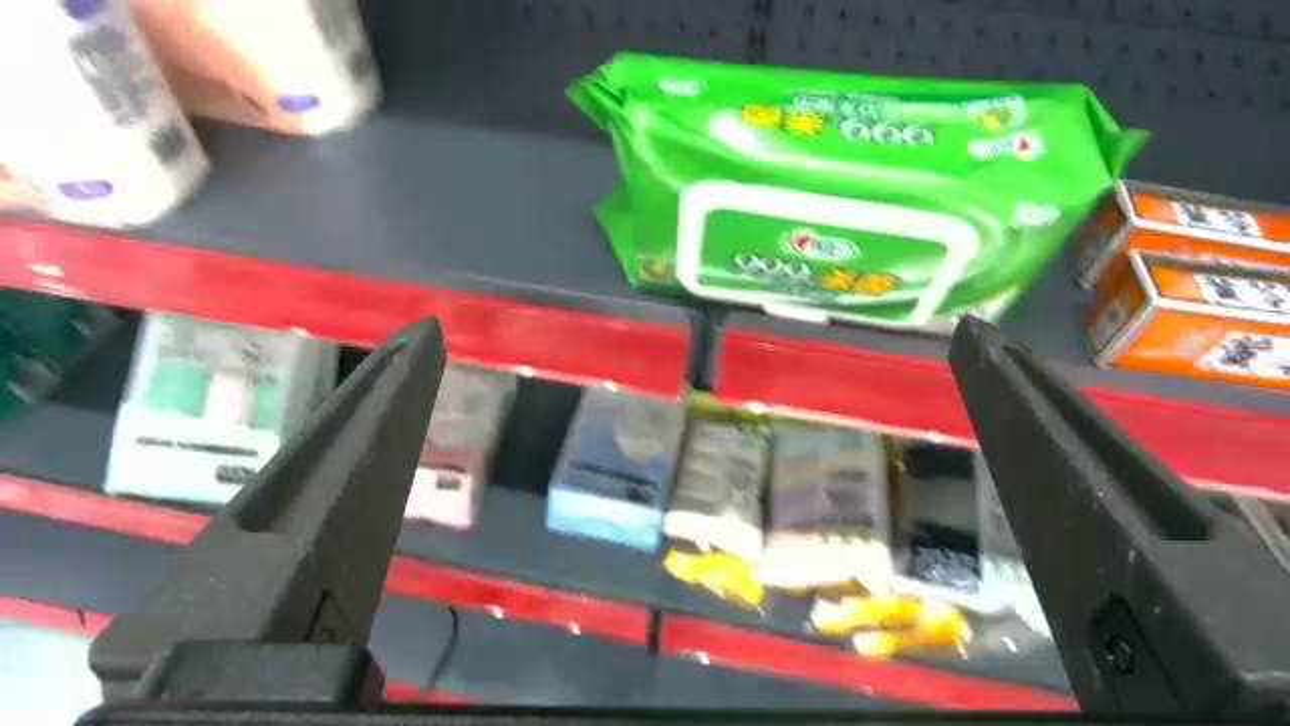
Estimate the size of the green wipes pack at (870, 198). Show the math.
Real size ≈ 17.6 cm
Opposite edges: (623, 181), (1086, 213)
Apparent size = sqrt((1086 - 623)^2 + (213 - 181)^2) = 464 px
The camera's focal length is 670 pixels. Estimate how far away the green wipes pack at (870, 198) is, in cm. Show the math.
Distance from the camera = focal length * real size / apparent size = 670 * 17.6 / 464 = 25.4 cm
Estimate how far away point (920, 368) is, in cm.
30.9
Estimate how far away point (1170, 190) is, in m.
0.330
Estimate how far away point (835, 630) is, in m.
0.618
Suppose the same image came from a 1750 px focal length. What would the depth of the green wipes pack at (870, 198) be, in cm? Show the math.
Distance from the camera = focal length * real size / apparent size = 1750 * 17.6 / 464 = 66.4 cm
